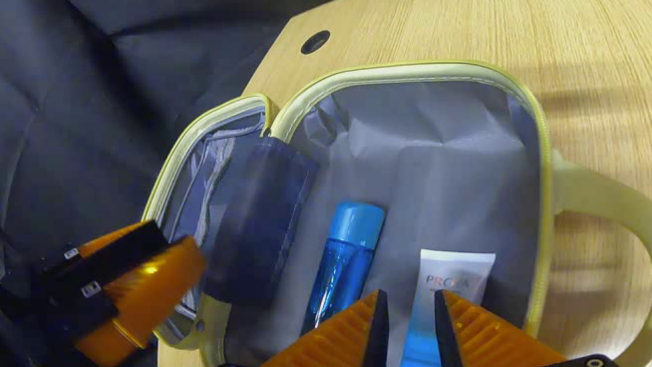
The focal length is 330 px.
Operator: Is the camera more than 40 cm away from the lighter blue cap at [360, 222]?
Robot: no
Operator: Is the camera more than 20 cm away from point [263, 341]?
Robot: yes
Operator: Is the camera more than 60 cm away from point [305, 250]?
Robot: no
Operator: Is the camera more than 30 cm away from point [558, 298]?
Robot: no
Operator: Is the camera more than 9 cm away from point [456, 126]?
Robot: yes
